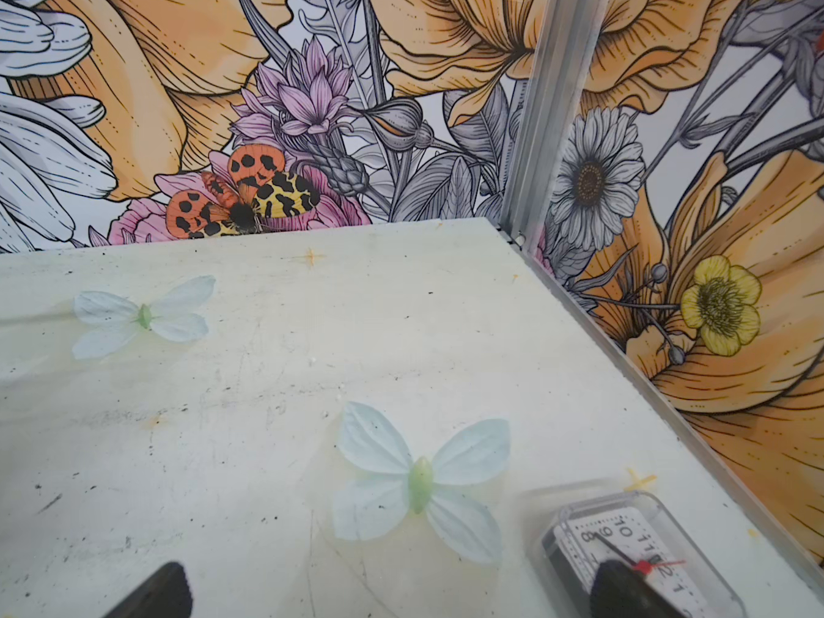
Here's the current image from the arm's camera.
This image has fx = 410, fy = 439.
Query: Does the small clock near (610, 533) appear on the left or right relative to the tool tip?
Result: right
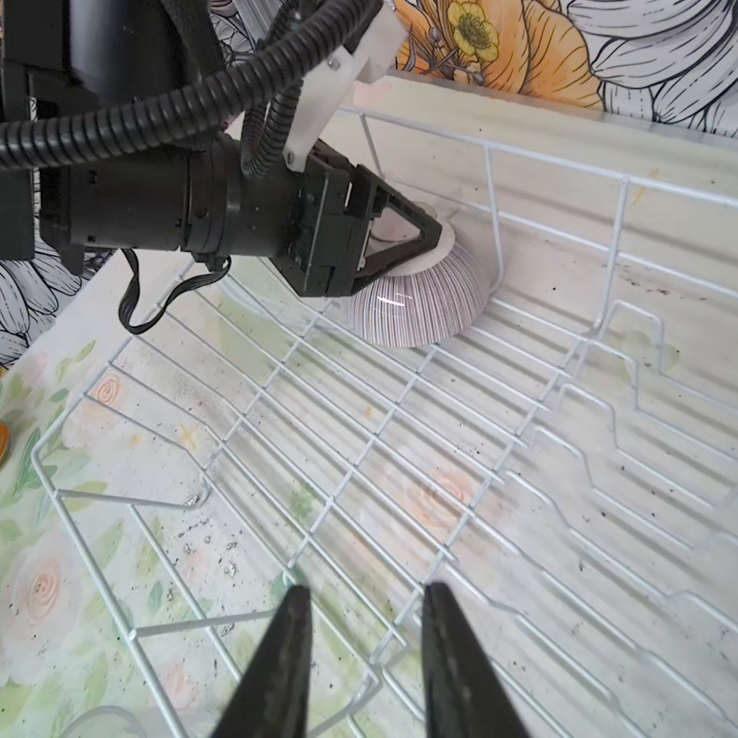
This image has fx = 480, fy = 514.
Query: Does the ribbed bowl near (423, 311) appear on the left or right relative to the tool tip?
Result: right
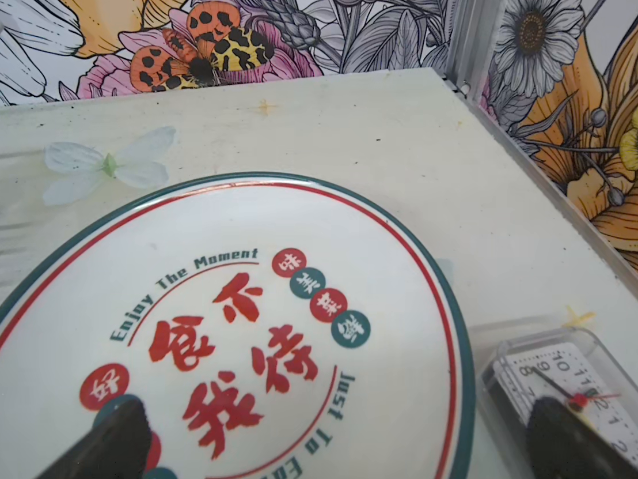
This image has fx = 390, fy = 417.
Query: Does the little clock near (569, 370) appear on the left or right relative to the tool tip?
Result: right
